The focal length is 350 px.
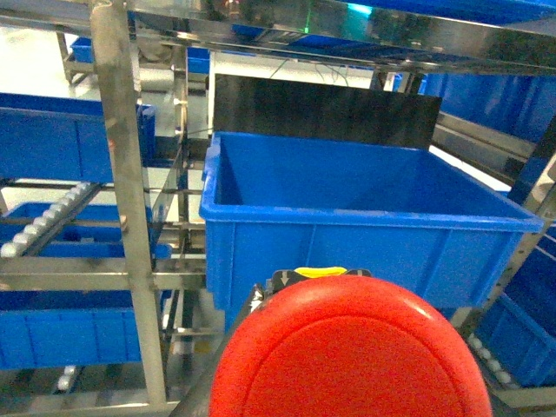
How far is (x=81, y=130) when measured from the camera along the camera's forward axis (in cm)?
80.1

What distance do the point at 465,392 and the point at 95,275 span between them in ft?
1.889

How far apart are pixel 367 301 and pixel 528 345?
0.941m

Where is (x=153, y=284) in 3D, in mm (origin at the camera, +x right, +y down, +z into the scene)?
(-212, 109, 561)

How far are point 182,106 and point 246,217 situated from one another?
0.778 metres

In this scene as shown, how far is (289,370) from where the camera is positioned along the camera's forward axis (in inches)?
2.79

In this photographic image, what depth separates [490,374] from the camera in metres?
0.868

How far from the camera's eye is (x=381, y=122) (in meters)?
0.745

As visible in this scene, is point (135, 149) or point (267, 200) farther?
point (267, 200)

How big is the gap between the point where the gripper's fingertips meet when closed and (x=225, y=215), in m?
0.307

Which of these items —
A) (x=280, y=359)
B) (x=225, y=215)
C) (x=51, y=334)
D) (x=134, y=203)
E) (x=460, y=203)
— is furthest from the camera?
(x=51, y=334)

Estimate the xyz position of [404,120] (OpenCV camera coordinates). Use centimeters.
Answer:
(25.4, -20.8, 75.3)

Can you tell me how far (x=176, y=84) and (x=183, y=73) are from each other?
44 mm

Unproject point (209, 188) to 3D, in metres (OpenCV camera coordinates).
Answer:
(-0.097, -0.036, 0.448)

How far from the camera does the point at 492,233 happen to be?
47.7cm

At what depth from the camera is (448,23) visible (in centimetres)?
38.5

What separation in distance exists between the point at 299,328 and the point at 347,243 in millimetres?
382

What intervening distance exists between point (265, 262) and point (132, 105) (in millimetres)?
245

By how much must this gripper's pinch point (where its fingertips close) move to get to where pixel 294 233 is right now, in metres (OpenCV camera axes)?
(0.002, -0.003, 0.325)

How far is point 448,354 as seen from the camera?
69mm

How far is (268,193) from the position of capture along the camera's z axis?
0.752m

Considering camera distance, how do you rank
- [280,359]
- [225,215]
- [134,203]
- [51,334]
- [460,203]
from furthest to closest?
[51,334]
[460,203]
[134,203]
[225,215]
[280,359]

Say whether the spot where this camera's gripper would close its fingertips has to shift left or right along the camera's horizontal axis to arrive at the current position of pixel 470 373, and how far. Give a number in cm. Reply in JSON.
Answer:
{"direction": "right", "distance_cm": 2.7}

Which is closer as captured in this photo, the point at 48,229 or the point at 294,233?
the point at 294,233

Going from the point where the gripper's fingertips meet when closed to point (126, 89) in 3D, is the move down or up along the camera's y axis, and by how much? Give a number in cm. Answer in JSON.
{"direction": "up", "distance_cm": 16.8}

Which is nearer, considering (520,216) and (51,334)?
(520,216)

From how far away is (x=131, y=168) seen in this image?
44.6cm
